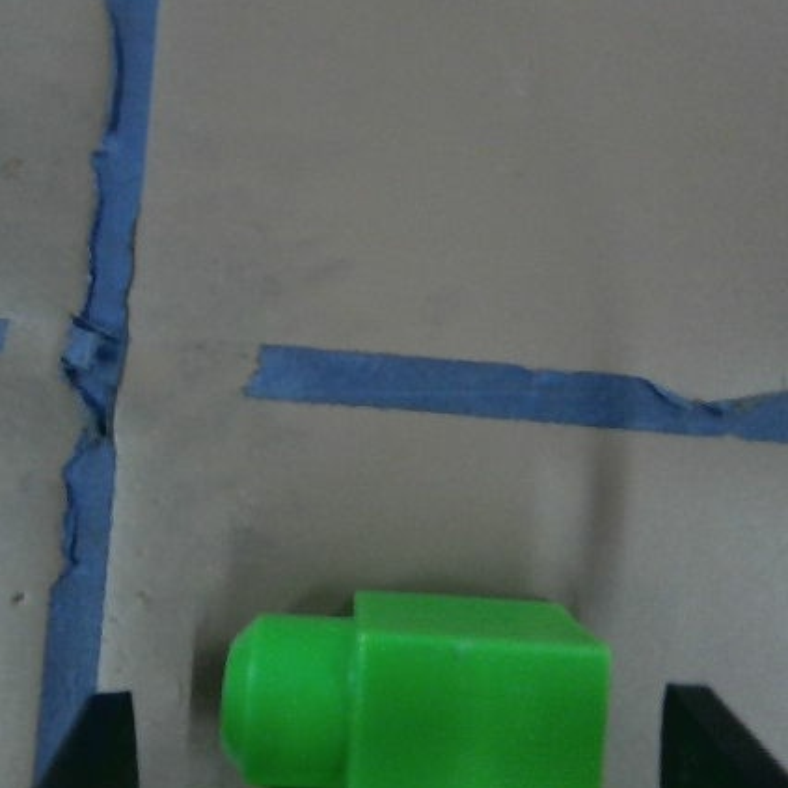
### Left/right offset of the green block with respect to the end effector? (in centimetres) Answer in a sentence.
The side offset from the fingertips to the green block works out to 0.6 centimetres to the right.

